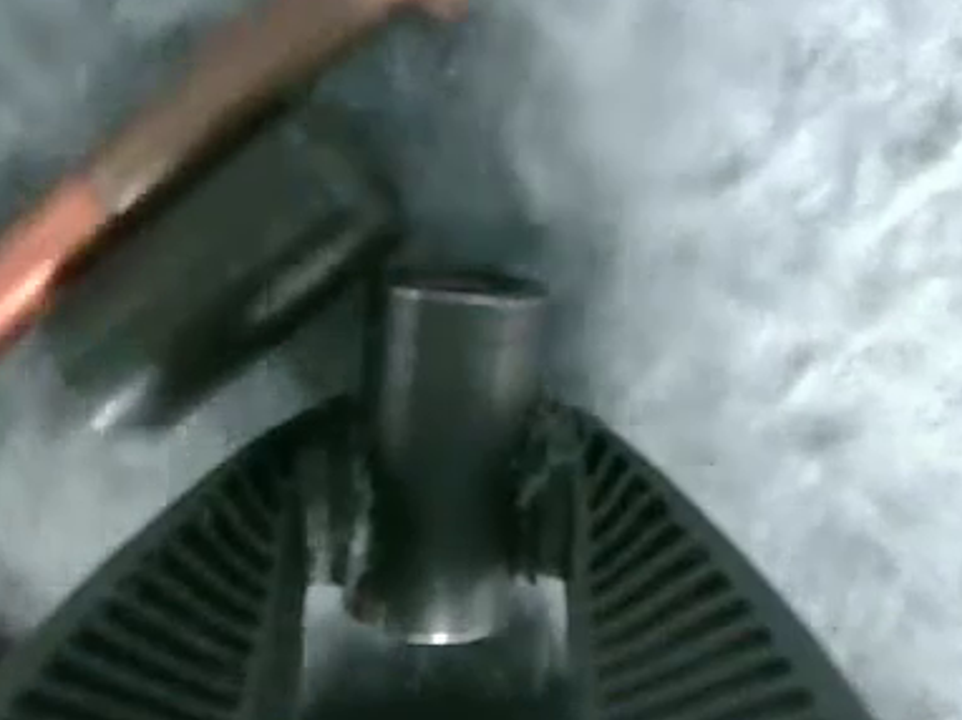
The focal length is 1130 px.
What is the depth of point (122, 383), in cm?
11.9
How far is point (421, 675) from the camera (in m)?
0.13
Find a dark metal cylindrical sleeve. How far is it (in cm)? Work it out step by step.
Location: (459, 351)
Edges: (420, 639), (470, 278)
Size in pixels = √((470 - 420)² + (639 - 278)²) = 364 px
Real size ≈ 3.6 cm
Depth = focal length · real size / size in pixels = 1130 · 3.6 / 364 = 11.2 cm
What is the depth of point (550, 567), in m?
0.11
